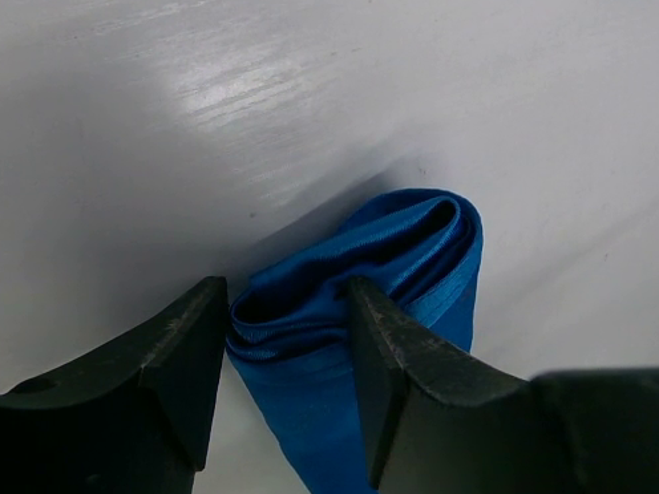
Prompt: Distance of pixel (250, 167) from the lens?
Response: About 5.3 in

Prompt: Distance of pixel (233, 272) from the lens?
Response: About 5.9 in

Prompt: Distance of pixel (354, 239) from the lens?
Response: About 5.7 in

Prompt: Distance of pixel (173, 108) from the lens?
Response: About 4.5 in

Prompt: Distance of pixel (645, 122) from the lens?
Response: About 9.4 in

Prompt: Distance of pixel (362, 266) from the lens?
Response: About 5.8 in

